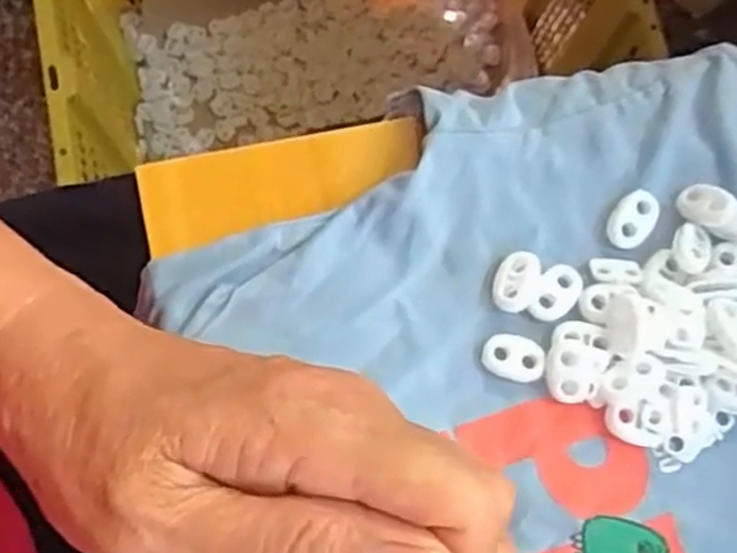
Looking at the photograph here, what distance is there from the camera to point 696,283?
29.8 cm

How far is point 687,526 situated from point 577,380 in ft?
0.207

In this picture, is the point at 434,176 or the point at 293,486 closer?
the point at 293,486

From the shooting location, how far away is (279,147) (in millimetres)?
316

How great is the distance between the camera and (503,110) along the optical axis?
1.051 ft

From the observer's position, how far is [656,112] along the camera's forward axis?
1.059 feet

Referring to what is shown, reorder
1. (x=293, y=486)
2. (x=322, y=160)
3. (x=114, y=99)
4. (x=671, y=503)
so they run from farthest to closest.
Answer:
(x=114, y=99) > (x=322, y=160) > (x=671, y=503) > (x=293, y=486)

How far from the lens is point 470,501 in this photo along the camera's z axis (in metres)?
0.163

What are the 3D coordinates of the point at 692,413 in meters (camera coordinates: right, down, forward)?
(0.113, 0.048, 0.289)

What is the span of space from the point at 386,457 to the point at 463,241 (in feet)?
0.496

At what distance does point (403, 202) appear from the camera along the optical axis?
11.79 inches

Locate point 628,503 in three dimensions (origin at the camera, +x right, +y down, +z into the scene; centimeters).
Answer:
(9.0, 7.9, 28.6)

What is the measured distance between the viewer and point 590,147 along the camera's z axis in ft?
1.047

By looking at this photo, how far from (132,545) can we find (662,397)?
0.195m

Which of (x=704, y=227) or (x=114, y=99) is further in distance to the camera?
(x=114, y=99)

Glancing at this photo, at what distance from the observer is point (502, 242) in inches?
12.20

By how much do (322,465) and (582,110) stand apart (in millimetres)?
205

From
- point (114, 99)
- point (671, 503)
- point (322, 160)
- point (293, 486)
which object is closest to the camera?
point (293, 486)

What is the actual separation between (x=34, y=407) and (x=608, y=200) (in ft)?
0.712

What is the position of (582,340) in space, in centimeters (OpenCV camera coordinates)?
(7.5, 2.3, 29.1)

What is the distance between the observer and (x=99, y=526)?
0.169 m
